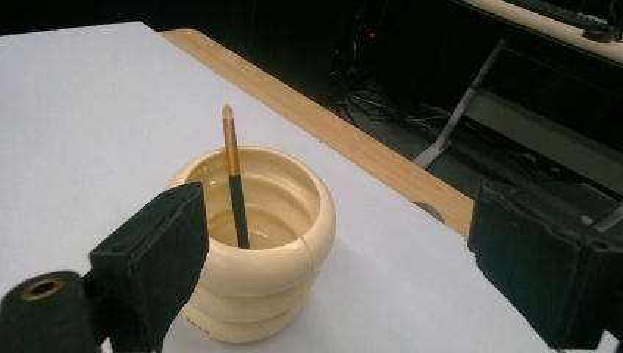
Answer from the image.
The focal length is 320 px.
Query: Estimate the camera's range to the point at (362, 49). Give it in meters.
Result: 1.90 m
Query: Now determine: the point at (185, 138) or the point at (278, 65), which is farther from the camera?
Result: The point at (278, 65)
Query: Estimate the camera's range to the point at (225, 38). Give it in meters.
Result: 1.52 m
